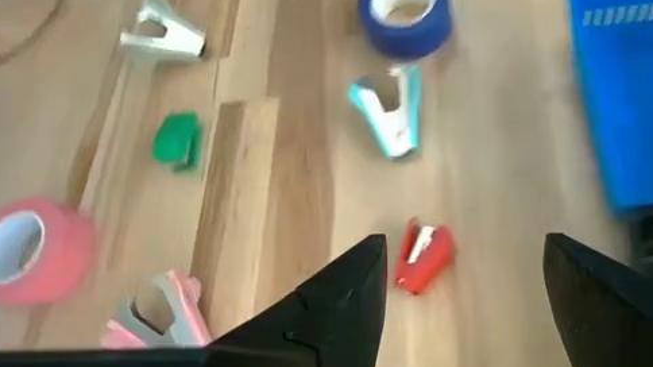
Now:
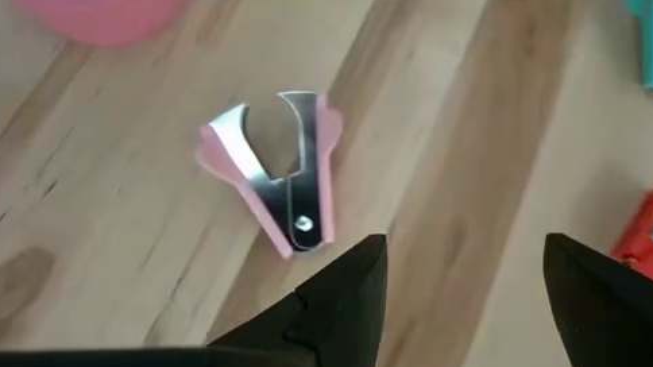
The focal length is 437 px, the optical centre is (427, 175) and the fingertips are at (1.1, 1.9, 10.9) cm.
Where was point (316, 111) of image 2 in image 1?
[171, 281]
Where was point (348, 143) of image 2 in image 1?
[209, 289]
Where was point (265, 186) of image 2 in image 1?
[157, 341]
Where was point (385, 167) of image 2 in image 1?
[236, 293]
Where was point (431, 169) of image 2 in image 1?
[266, 280]
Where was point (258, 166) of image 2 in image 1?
[150, 331]
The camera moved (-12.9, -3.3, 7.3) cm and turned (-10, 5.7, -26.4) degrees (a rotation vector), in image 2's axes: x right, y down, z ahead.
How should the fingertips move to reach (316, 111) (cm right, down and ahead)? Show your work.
Same point in image 1: (171, 281)
Lens distortion: small
Corrected for the turn = (171, 281) rotated by (10, -5.7, 26.4) degrees = (106, 68)
Disparity in x = 106 - 316 = -210 px
Pixels from centre = 106 - 427 = -321 px
Depth = (focal length * move right - pixels from centre * move ahead) / disparity = (437 * (-12.9) - (-321) * 7.3) / (-210) = (-5637.3 - (-2343.3)) / (-210) = -3294 / (-210) = 15.7 cm
Right of the camera = (x - centre x) * depth / focal length = (316 - 427) * 15.7 / 437 = -4.0 cm
Down from the camera = (y - centre y) * depth / focal length = (111 - 175) * 15.7 / 437 = -2.3 cm
From the fingertips = (right, down, depth) - fingertips = (-4.0, -2.3, 15.7) - (1.1, 1.9, 10.9) = (-5.1, -4.2, 4.8) cm
Is that point where the fingertips would close? no
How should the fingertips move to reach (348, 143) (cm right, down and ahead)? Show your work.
Same point in image 1: (209, 289)
Lens distortion: small
Corrected for the turn = (209, 289) rotated by (10, -5.7, 26.4) degrees = (143, 94)
Disparity in x = 143 - 348 = -205 px
Pixels from centre = 143 - 427 = -284 px
Depth = (focal length * move right - pixels from centre * move ahead) / disparity = (437 * (-12.9) - (-284) * 7.3) / (-205) = (-5637.3 - (-2073.2)) / (-205) = -3564.1 / (-205) = 17.4 cm
Right of the camera = (x - centre x) * depth / focal length = (348 - 427) * 17.4 / 437 = -3.1 cm
Down from the camera = (y - centre y) * depth / focal length = (143 - 175) * 17.4 / 437 = -1.3 cm
From the fingertips = (right, down, depth) - fingertips = (-3.1, -1.3, 17.4) - (1.1, 1.9, 10.9) = (-4.2, -3.2, 6.5) cm
Is that point where the fingertips would close? no
